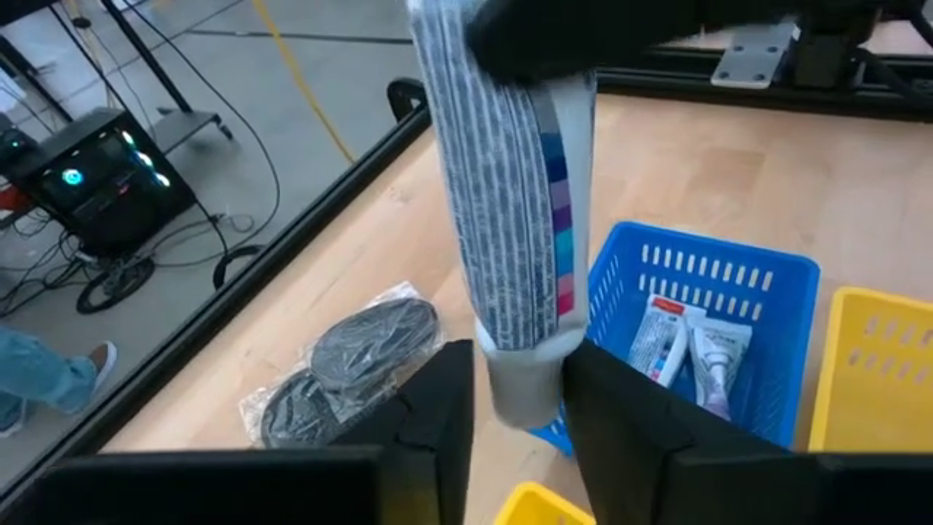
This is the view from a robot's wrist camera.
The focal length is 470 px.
Carrying the blue basket at (758,285) to the squeeze tube at (502,219) means a horizontal move to the left in the frame.
Horizontal move in the image needed to bring the blue basket at (758,285) to the cap at (521,382): left.
Sliding the blue basket at (758,285) over to the cap at (521,382) would move it in the image in this vertical direction: down.
In terms of distance from the viewer, the blue basket at (758,285) is, compared with the squeeze tube at (502,219), farther.
